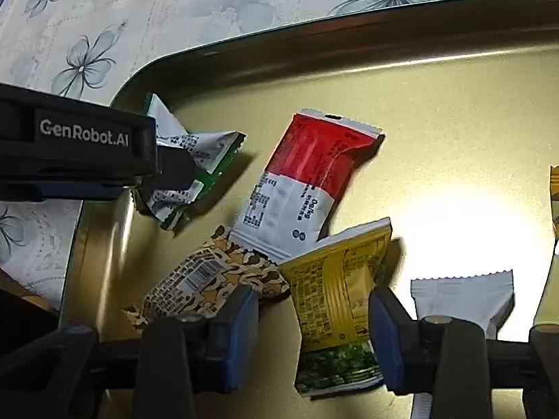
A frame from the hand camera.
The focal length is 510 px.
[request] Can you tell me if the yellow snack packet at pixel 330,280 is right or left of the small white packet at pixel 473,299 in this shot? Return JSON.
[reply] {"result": "left"}
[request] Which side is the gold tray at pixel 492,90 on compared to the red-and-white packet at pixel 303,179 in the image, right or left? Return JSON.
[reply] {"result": "right"}
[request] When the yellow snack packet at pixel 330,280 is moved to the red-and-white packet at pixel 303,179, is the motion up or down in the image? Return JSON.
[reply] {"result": "up"}
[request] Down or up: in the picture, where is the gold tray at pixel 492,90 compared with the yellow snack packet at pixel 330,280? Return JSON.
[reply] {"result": "up"}
